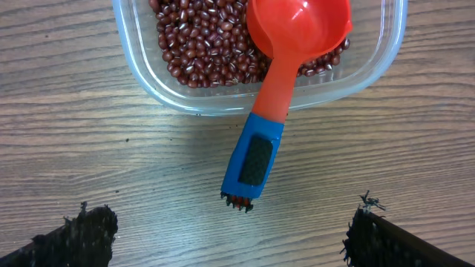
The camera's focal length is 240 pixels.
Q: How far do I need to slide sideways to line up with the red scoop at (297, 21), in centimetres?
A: 3.6 to the right
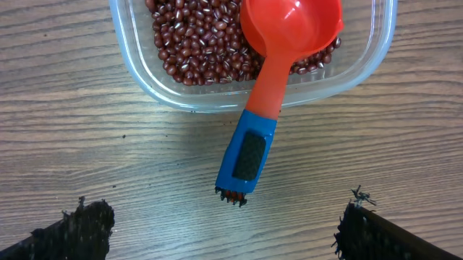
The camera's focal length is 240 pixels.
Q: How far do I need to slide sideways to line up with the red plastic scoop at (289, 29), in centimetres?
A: 3.6 to the right
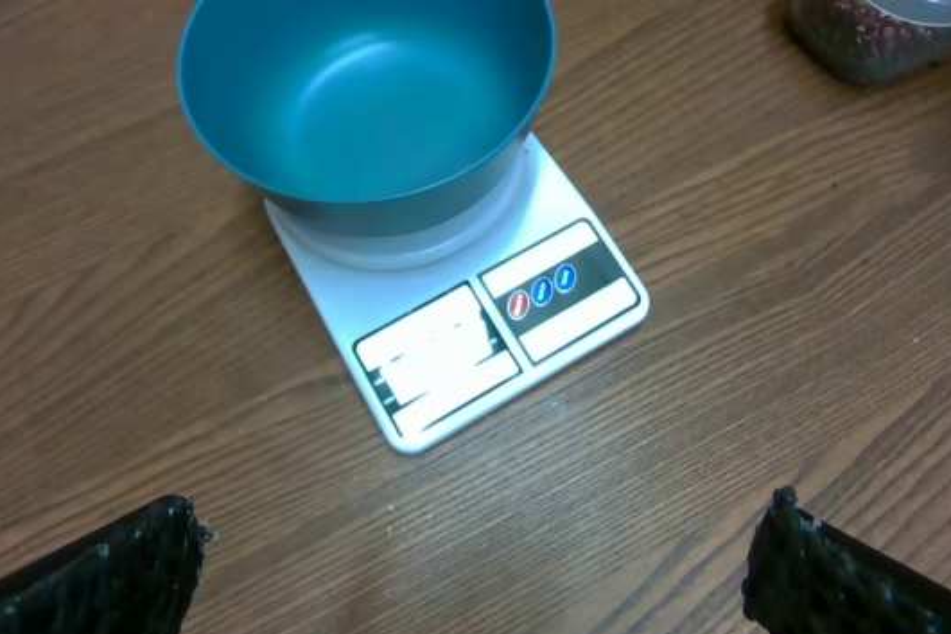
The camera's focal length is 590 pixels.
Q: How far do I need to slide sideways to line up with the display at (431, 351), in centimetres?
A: 2.6 to the left
